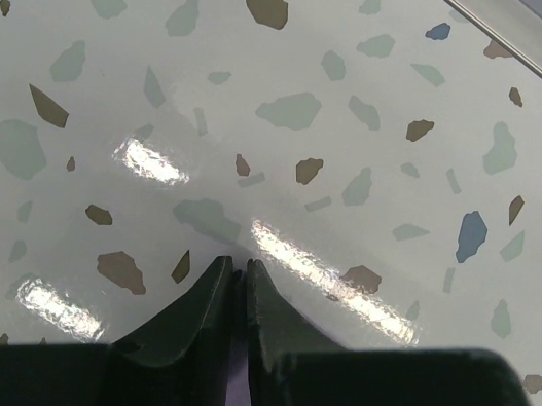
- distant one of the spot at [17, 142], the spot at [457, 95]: The spot at [457, 95].
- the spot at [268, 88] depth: 15 centimetres.
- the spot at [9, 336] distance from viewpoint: 14 centimetres.
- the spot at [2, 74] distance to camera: 14 centimetres.
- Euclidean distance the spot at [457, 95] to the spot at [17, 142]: 17 centimetres.
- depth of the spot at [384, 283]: 16 centimetres.
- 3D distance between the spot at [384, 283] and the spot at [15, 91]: 16 centimetres.
